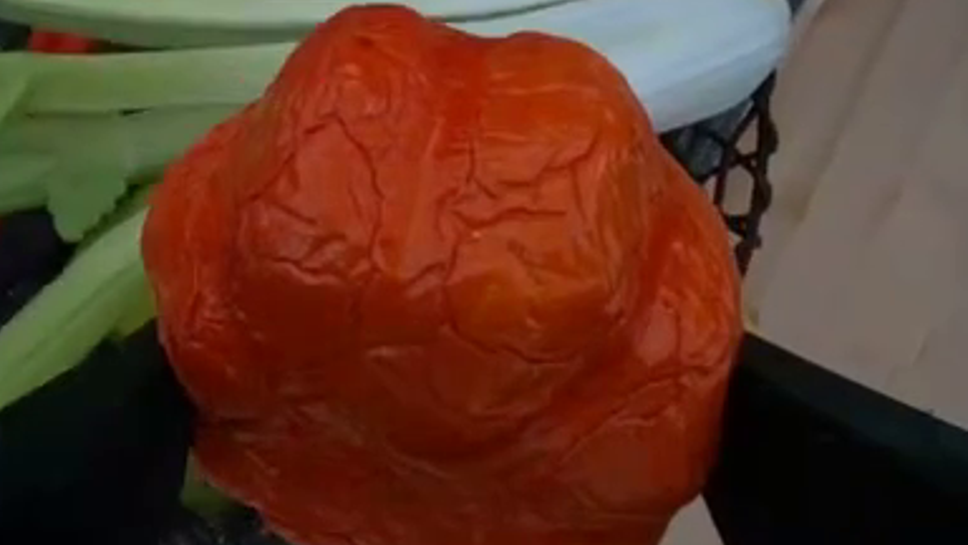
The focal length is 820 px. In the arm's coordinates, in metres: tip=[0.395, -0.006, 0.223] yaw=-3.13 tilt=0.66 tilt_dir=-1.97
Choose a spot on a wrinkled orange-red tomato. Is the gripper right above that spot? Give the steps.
Wrinkled orange-red tomato: at (442, 306)
Going straight down, the gripper lands at: (446, 366)
Offset right in the image ≈ -0.014 m
Offset up in the image ≈ 0.002 m
Image right, in the arm's axes = (cos(yaw), sin(yaw)) = (cos(-3.13), sin(-3.13)) = (-1.000, -0.012)
Image up, in the arm's axes = (-sin(yaw), cos(yaw)) = (0.012, -1.000)
Move = offset right * image right + offset up * image up = -0.014 * (-1.000, -0.012) + 0.002 * (0.012, -1.000) = (0.014, -0.002) m
Goal = tip + move = (0.395, -0.006) + (0.014, -0.002) = (0.409, -0.008) m
Distance to move = sqrt(0.014^2 + (-0.002)^2) = 0.014 m
Lined up (within 0.02 m)? 0.014 < 0.02, so yes
